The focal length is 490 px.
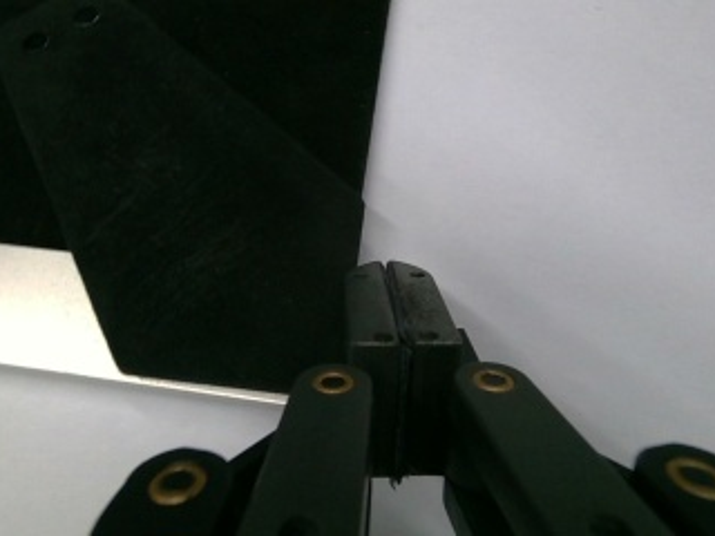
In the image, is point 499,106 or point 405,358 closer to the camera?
point 405,358

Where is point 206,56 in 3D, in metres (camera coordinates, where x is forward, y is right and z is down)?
(0.148, -0.047, -0.065)

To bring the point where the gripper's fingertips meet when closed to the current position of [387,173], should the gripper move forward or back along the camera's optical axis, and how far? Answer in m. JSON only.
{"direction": "forward", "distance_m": 0.024}

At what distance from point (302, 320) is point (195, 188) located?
0.039 metres

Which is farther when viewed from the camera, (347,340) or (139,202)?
(139,202)

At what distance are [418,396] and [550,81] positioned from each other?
119 mm

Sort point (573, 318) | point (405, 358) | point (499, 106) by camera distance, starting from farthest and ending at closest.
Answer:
point (499, 106)
point (573, 318)
point (405, 358)

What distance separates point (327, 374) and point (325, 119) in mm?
93

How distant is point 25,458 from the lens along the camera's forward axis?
104mm

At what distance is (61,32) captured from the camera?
0.463ft

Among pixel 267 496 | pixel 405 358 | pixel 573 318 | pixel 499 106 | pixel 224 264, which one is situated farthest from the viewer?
pixel 499 106

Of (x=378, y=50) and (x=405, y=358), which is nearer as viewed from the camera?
(x=405, y=358)

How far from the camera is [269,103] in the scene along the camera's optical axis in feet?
0.465

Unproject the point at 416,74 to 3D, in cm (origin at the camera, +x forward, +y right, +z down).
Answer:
(15.0, 1.8, -6.0)

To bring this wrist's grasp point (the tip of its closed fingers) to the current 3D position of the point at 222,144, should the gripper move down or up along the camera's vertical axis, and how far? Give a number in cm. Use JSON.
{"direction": "up", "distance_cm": 3.6}

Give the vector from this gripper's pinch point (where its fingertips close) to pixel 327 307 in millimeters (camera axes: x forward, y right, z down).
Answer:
(-18, -12, 1)

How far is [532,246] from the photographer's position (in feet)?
0.420

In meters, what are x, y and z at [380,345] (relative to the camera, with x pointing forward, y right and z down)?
(0.074, 0.003, 0.012)

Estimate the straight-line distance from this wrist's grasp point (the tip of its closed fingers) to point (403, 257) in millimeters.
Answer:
18

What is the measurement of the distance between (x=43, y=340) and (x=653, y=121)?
0.175 meters

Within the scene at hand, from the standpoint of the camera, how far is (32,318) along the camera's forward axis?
0.114 metres

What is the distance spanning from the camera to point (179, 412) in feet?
0.334

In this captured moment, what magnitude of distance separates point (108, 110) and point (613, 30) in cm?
15.6

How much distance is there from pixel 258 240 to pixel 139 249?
24 mm

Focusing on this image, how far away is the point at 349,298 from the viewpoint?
0.088 metres

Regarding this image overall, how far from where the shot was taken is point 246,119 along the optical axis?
121 millimetres

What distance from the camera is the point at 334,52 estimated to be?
6.00 inches
